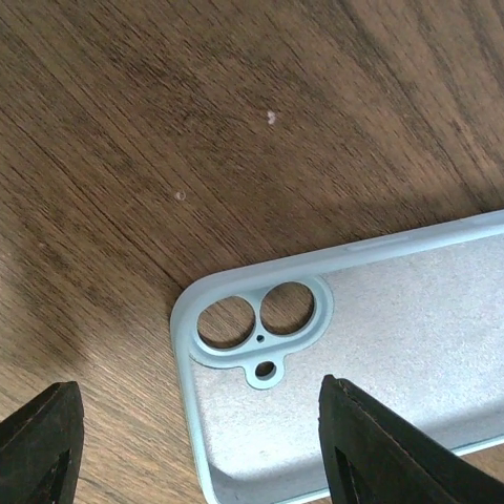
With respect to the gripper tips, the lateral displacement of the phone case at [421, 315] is 0.068 m right.
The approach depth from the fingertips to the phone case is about 0.035 m.
